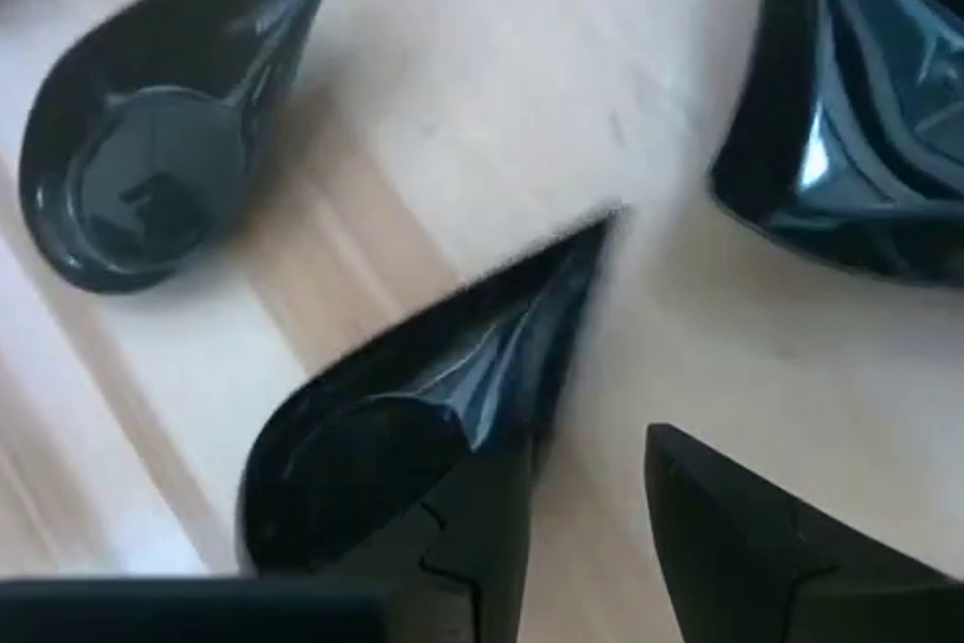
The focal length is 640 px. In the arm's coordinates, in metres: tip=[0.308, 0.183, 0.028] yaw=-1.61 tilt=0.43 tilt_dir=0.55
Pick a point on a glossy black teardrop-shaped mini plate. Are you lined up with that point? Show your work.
Glossy black teardrop-shaped mini plate: at (161, 94)
Where the gripper would land: (608, 435)
Offset right in the picture ≈ -0.084 m
Offset up in the picture ≈ 0.066 m
Picture right, in the arm's axes = (cos(yaw), sin(yaw)) = (cos(-1.61), sin(-1.61)) = (-0.039, -0.999)
Picture up, in the arm's axes = (-sin(yaw), cos(yaw)) = (0.999, -0.039)
Move = offset right × picture right + offset up × picture up = -0.084 × (-0.039, -0.999) + 0.066 × (0.999, -0.039) = (0.069, 0.081) m
Goal = tip + move = (0.308, 0.183) + (0.069, 0.081) = (0.377, 0.264) m
Distance to move = √(0.069² + 0.081²) = 0.106 m
Lined up (within 0.02 m)? 0.106 ≥ 0.02, so no
